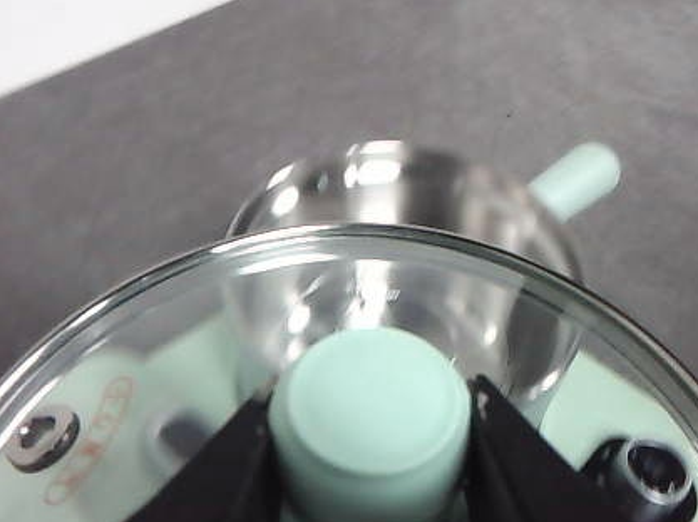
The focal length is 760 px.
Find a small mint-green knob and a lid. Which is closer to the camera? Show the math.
Small mint-green knob: at (369, 412), depth ≈ 10.7 cm
Lid: at (119, 395), depth ≈ 17.8 cm
Comparison: 10.7 < 17.8
Answer: small mint-green knob
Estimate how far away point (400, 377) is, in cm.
11.3
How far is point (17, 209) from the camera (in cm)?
51.7
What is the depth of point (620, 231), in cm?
54.7
